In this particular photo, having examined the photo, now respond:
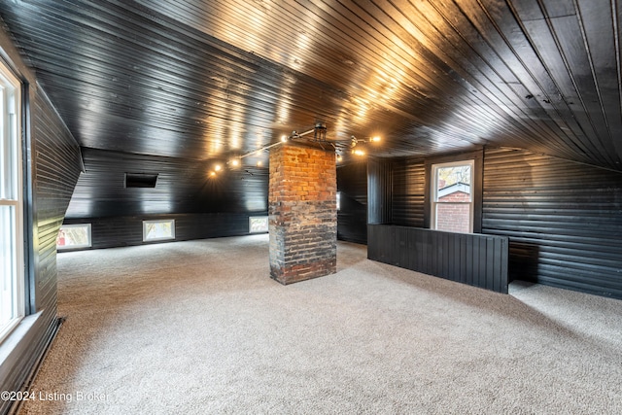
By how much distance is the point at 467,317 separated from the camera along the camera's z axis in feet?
8.92

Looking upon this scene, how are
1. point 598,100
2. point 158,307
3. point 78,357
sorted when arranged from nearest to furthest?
point 598,100 → point 78,357 → point 158,307

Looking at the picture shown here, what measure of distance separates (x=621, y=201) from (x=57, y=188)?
6.50 m

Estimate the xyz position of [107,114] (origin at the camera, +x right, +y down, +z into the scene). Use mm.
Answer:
(-2102, -963, 2703)

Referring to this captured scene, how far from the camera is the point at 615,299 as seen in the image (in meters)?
3.23

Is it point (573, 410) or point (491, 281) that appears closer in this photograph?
point (573, 410)

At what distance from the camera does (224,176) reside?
686 cm

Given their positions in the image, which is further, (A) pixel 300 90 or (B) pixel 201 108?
(B) pixel 201 108

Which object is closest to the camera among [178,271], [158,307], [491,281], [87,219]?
[158,307]

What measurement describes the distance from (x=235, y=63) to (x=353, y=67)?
751mm

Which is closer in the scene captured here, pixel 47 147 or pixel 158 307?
pixel 47 147

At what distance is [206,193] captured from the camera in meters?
7.49

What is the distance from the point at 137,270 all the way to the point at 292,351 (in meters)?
3.98

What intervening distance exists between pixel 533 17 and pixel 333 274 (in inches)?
150

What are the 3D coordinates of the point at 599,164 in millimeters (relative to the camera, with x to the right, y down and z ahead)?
(3692, -548, 3355)

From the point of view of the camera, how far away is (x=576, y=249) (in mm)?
3537

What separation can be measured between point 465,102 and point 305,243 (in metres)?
2.69

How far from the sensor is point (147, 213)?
24.8 feet

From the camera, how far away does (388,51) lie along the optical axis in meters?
1.42

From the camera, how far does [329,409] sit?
1529 mm

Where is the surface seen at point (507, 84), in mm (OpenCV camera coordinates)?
(1149, -721, 1529)

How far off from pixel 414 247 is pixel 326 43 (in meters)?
3.96

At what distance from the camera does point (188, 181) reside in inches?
258
